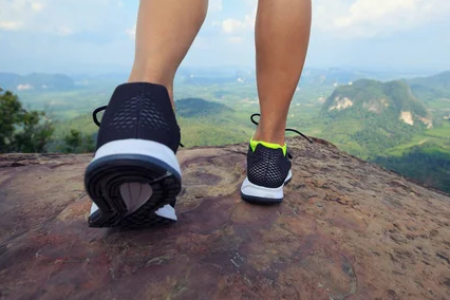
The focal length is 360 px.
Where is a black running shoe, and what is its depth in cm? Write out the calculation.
Position in the image: (135, 160)
Opposite edges: (127, 226), (144, 82)
Span in the image = √((144 - 127)² + (226 - 82)²) = 145 px
Real span ≈ 15.0 cm
Depth = focal length × real span / span in the image = 360 × 15.0 / 145 = 37.2 cm
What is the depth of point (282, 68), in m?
0.43
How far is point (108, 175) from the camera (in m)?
0.36
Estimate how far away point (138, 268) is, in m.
0.38
